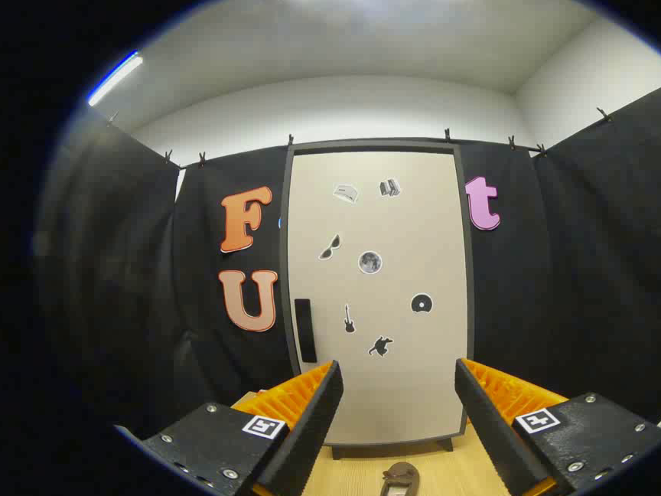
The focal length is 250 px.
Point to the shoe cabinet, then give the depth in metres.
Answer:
(377, 296), 0.309 metres

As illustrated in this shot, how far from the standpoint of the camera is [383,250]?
12.41 inches

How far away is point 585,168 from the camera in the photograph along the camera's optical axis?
1.689ft

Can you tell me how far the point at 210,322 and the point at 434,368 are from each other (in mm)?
985

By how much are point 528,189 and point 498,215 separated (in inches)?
8.37

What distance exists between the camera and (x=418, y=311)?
0.30 metres

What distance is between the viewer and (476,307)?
763 millimetres

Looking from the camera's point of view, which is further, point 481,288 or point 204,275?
point 204,275

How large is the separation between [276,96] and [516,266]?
66.47 inches

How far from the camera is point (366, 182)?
330mm

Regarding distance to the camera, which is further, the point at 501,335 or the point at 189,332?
the point at 189,332

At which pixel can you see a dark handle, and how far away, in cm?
(305, 330), 31.2 cm

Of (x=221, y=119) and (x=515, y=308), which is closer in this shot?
(x=515, y=308)

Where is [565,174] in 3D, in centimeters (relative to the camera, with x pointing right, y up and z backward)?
(89.3, 36.6, -62.3)

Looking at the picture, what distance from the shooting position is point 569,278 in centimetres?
61.5

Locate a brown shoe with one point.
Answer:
(399,487)

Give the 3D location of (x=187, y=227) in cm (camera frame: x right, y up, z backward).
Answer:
(-67.7, 11.2, -103.2)

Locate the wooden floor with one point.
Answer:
(464, 479)

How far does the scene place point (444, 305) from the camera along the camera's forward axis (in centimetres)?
29.4

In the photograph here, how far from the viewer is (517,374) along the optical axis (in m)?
0.66

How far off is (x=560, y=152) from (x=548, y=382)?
1.15 m
